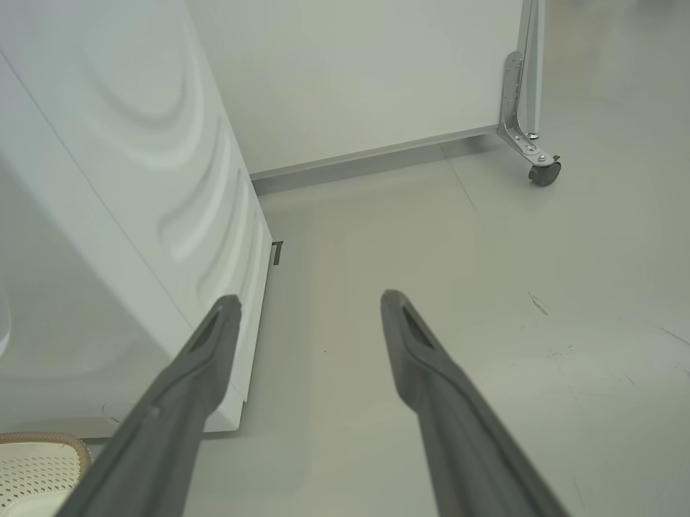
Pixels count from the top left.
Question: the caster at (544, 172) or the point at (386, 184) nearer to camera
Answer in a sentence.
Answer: Out of the caster at (544, 172) and the point at (386, 184), closest to the camera is the caster at (544, 172).

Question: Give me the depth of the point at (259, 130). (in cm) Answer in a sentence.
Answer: The camera is separated from the point at (259, 130) by 84.4 centimetres.

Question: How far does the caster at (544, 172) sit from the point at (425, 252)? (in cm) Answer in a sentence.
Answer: Between the point at (425, 252) and the caster at (544, 172), the distance is 32.3 centimetres.

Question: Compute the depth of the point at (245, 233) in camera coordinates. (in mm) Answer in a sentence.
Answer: In this image, the depth of the point at (245, 233) is roughly 620 millimetres.

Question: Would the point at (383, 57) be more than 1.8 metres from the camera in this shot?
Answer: No.

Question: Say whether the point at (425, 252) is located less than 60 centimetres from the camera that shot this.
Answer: No.

